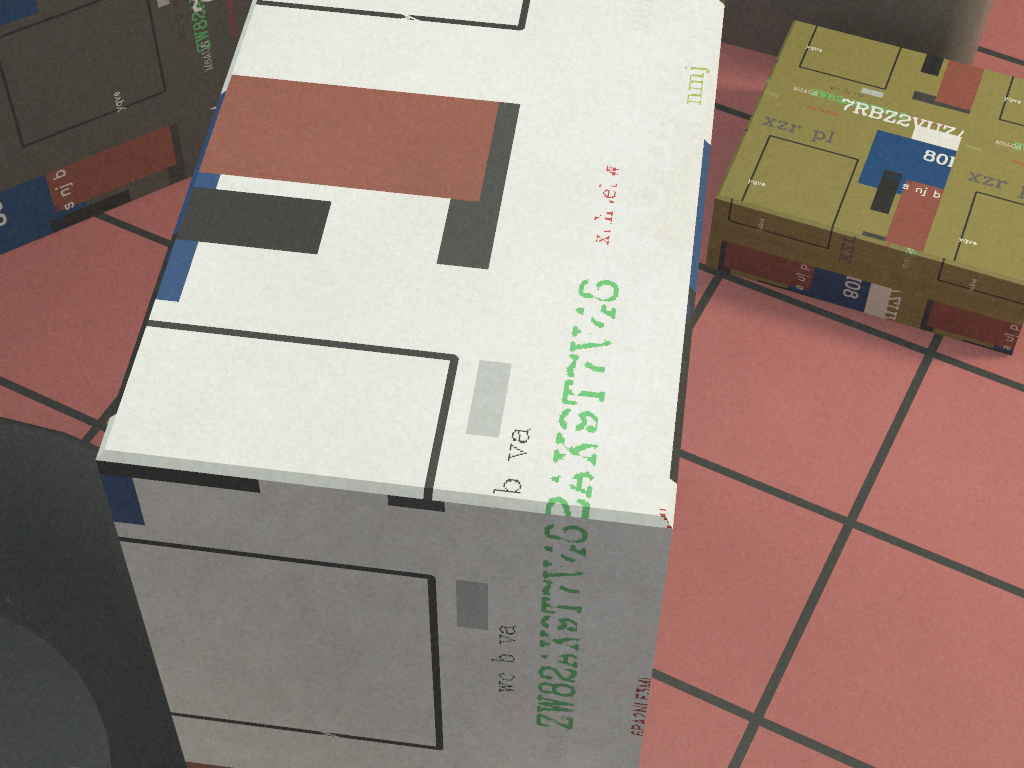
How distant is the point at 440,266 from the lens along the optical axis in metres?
0.188

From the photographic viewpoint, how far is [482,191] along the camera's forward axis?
0.638ft

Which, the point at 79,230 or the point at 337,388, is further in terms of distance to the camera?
the point at 79,230

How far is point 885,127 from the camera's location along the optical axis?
46.6cm

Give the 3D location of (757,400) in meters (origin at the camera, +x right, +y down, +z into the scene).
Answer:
(0.060, 0.004, 0.446)

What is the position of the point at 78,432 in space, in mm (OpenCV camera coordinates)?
(-105, 12, 438)

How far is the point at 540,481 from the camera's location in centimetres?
17.1

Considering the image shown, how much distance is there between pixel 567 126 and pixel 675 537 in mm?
232

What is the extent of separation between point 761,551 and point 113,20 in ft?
0.658

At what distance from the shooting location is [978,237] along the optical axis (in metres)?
0.443

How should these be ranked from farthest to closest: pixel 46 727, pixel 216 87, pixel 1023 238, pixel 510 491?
pixel 216 87 → pixel 1023 238 → pixel 46 727 → pixel 510 491

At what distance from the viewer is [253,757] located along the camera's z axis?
221 mm

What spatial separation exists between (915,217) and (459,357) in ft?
0.947

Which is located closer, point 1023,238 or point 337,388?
point 337,388

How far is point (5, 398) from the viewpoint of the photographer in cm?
44.4

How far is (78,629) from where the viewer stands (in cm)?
39.7

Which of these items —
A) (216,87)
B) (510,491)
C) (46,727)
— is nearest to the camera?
(510,491)

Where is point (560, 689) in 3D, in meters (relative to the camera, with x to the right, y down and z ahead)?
(0.005, 0.033, 0.197)

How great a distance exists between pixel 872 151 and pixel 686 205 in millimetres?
280

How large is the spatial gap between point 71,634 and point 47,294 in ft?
0.347

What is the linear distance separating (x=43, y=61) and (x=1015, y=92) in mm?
248

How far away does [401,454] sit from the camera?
17.3cm

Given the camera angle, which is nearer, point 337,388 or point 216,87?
point 337,388
